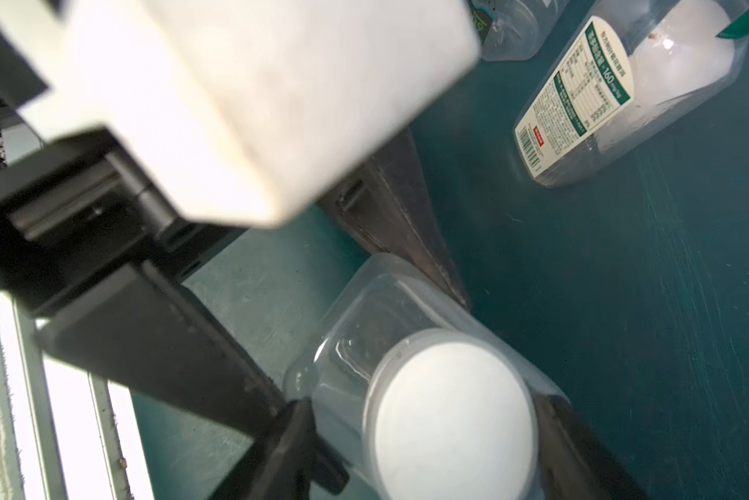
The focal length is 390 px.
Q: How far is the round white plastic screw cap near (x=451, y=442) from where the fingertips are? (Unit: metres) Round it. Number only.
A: 0.01
